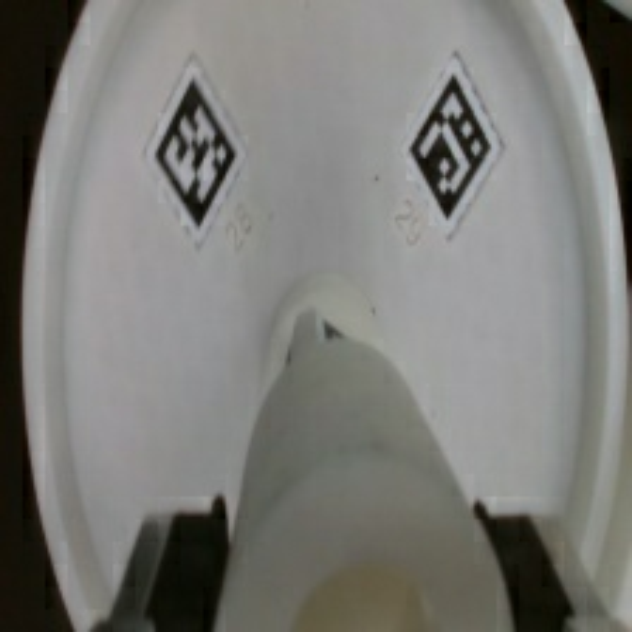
<question>What's the range from the camera to the surface at [534, 139]?</question>
<answer>0.147 metres or so.</answer>
<question>Checking: how far is the surface at [165, 190] from my camera right now?</question>
<answer>Around 0.153 metres.</answer>
<question>How long would a straight line from the surface at [60, 150] to the surface at [55, 145] be?</question>
<answer>Somewhere around 0.002 metres.</answer>
<question>Could you estimate how far the surface at [55, 145] is from the camera?</question>
<answer>I'd say 0.149 metres.</answer>
<question>What's the camera depth reading for the surface at [165, 269]?</question>
<answer>Around 0.155 metres.</answer>
<question>How much distance separates the camera from the surface at [272, 204]?</question>
<answer>About 0.153 metres.</answer>
